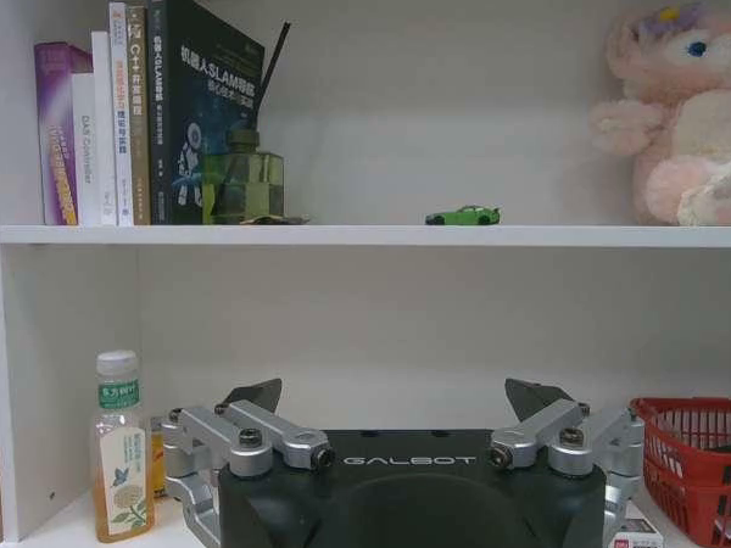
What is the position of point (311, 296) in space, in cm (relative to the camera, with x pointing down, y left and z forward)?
(3.3, 7.9, 70.7)

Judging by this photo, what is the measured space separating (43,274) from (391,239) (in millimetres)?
413

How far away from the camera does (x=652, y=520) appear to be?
0.56 m

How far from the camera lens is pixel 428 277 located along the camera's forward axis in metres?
0.69

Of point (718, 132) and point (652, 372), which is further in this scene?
point (652, 372)

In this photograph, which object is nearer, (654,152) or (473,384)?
(654,152)

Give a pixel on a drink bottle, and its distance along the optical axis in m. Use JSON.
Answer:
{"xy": [122, 460], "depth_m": 0.519}

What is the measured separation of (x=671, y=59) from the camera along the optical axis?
0.54 metres

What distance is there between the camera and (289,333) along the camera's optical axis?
71.6 centimetres

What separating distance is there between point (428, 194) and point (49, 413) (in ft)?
1.80

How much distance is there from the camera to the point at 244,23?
2.244ft

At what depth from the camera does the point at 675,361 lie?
0.65 m

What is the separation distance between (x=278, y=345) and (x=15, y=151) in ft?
1.31

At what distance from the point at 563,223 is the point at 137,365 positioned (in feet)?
1.87

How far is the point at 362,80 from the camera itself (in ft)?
2.20

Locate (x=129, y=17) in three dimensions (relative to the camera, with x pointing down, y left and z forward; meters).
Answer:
(-0.275, 0.252, 0.514)

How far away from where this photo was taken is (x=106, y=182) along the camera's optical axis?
533 millimetres

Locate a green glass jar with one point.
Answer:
(243,180)

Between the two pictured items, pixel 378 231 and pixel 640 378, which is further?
pixel 640 378
